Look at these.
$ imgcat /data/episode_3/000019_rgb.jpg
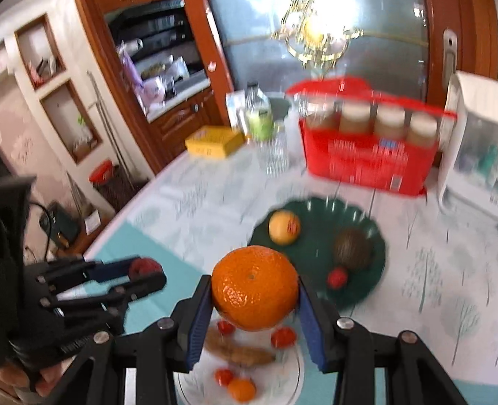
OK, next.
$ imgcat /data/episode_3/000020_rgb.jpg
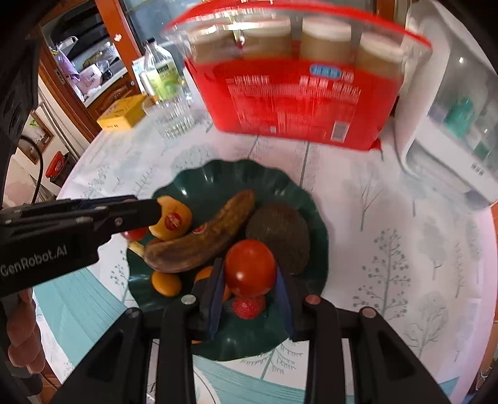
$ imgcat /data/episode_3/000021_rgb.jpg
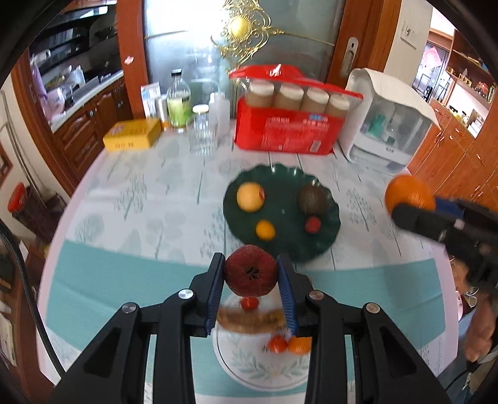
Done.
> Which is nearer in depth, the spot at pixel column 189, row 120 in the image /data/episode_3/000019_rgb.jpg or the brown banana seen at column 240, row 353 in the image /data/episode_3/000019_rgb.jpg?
brown banana seen at column 240, row 353 in the image /data/episode_3/000019_rgb.jpg
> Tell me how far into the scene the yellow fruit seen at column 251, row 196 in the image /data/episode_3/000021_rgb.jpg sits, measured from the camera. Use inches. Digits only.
13.9
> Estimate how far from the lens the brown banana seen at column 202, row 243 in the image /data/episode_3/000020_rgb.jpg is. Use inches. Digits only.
7.2
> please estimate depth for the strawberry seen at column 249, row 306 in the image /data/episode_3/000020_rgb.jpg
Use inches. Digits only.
6.3
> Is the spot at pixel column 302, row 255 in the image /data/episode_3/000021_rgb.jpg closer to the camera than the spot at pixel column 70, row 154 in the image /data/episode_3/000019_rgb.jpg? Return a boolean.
True
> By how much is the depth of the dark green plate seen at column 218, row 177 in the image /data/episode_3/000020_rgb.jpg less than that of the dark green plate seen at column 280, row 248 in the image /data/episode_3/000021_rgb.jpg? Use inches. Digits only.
3.6
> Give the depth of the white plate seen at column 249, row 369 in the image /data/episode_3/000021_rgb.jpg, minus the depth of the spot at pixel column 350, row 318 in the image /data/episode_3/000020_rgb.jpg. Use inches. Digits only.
6.0
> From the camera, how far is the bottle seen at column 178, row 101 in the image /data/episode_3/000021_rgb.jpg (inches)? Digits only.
18.0
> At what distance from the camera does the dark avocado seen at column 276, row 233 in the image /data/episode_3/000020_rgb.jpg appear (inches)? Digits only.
6.4
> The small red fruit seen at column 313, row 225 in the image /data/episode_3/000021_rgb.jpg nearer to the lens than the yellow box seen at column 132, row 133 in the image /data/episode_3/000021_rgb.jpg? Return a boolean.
True
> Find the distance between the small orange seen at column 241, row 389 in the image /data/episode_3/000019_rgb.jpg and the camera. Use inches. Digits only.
8.5
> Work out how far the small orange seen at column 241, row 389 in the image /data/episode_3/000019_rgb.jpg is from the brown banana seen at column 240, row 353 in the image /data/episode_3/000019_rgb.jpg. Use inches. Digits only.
2.2
